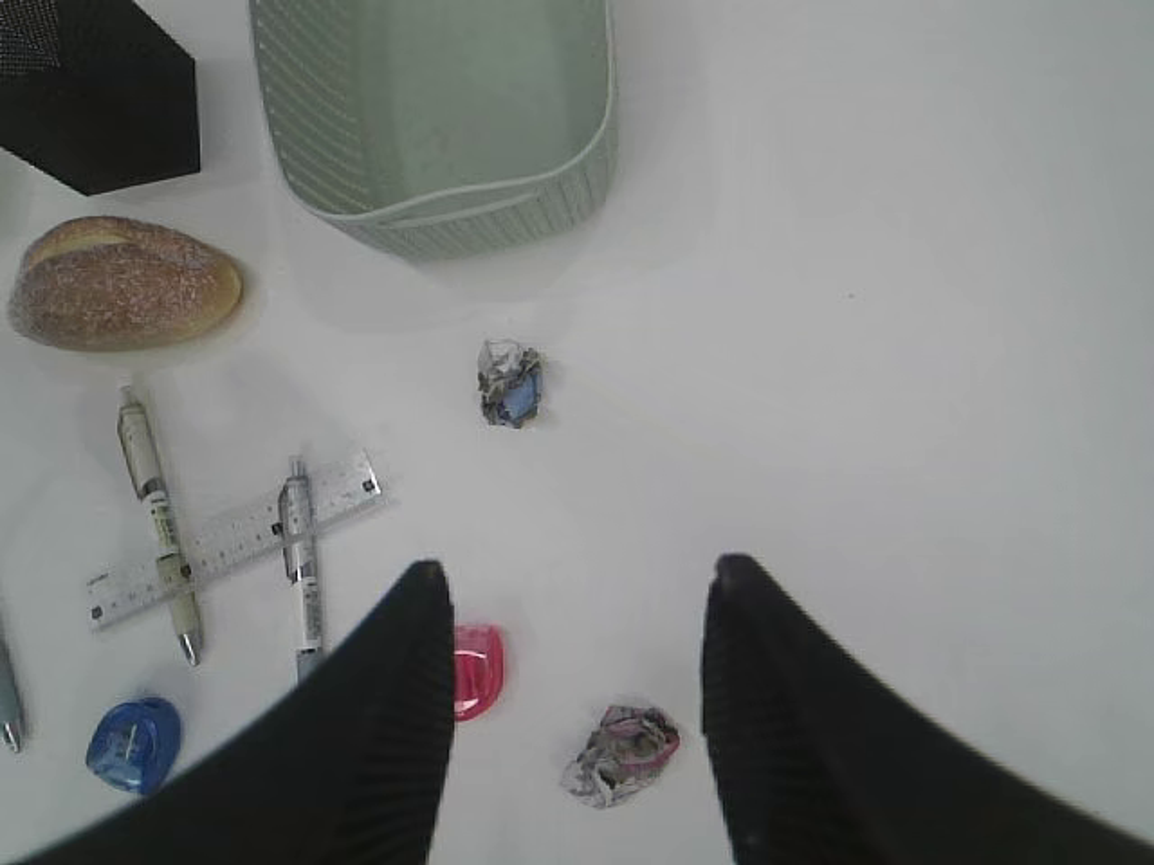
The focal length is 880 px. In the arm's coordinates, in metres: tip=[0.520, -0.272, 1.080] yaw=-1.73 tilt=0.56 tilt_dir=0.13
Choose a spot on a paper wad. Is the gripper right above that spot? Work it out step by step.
Paper wad: at (619, 752)
Going straight down, the gripper lands at: (673, 518)
Gap right in the picture ≈ -0.024 m
Gap up in the picture ≈ -0.098 m
Picture right, in the arm's axes = (cos(yaw), sin(yaw)) = (cos(-1.73), sin(-1.73)) = (-0.159, -0.987)
Picture up, in the arm's axes = (-sin(yaw), cos(yaw)) = (0.987, -0.159)
Move = gap right · picture right + gap up · picture up = -0.024 · (-0.159, -0.987) + (-0.098) · (0.987, -0.159) = (-0.093, 0.039) m
Target = tip + move = (0.520, -0.272) + (-0.093, 0.039) = (0.427, -0.233) m
Distance to move = √((-0.093)² + 0.039²) = 0.101 m
Lined up (within 0.02 m)? 0.101 ≥ 0.02, so no
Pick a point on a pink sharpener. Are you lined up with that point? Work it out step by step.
Pink sharpener: at (476, 669)
Going straight down, the gripper lands at: (673, 518)
Gap right in the picture ≈ -0.090 m
Gap up in the picture ≈ -0.067 m
Picture right, in the arm's axes = (cos(yaw), sin(yaw)) = (cos(-1.73), sin(-1.73)) = (-0.159, -0.987)
Picture up, in the arm's axes = (-sin(yaw), cos(yaw)) = (0.987, -0.159)
Move = gap right · picture right + gap up · picture up = -0.090 · (-0.159, -0.987) + (-0.067) · (0.987, -0.159) = (-0.052, 0.099) m
Target = tip + move = (0.520, -0.272) + (-0.052, 0.099) = (0.468, -0.173) m
Distance to move = √((-0.052)² + 0.099²) = 0.112 m
Lined up (within 0.02 m)? 0.112 ≥ 0.02, so no
